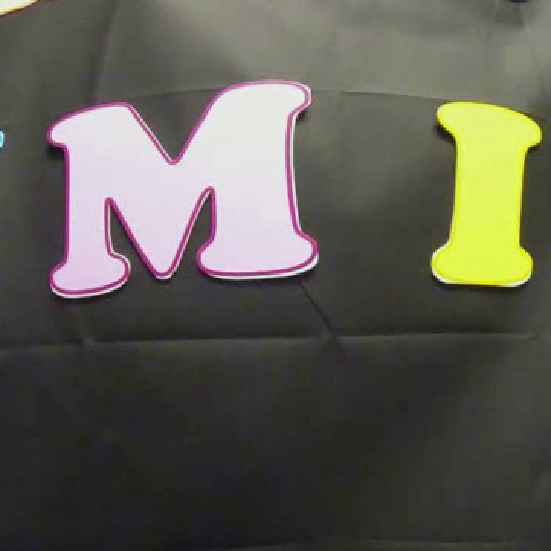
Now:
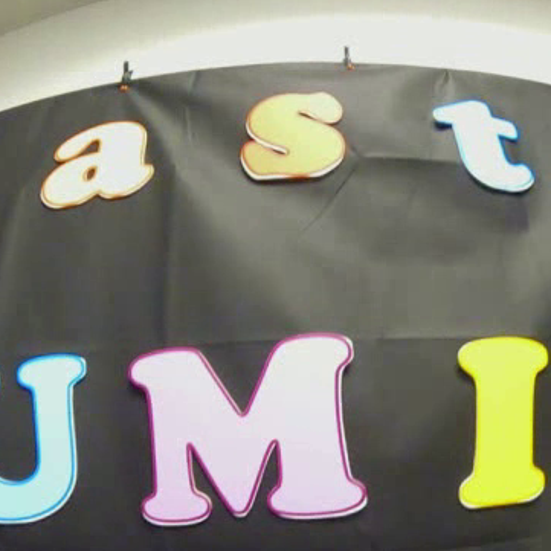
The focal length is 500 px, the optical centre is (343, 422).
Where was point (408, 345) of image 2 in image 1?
[377, 100]
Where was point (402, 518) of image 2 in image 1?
[360, 286]
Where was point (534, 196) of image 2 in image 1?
[532, 4]
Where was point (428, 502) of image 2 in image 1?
[392, 270]
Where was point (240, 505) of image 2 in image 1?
[164, 266]
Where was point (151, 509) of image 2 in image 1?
[61, 279]
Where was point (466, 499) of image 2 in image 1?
[438, 271]
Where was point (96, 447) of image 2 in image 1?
[5, 219]
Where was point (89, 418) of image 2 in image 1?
[0, 190]
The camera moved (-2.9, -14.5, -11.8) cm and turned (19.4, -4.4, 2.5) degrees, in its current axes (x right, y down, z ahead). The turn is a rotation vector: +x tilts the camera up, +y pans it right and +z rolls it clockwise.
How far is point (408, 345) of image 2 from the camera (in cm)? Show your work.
In image 1: (377, 100)
Lens distortion: too large to triangulate
Depth by eye: about 79.9 cm
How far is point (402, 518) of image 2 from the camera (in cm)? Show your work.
In image 1: (360, 286)
Lens distortion: too large to triangulate
Depth by eye: about 76.6 cm
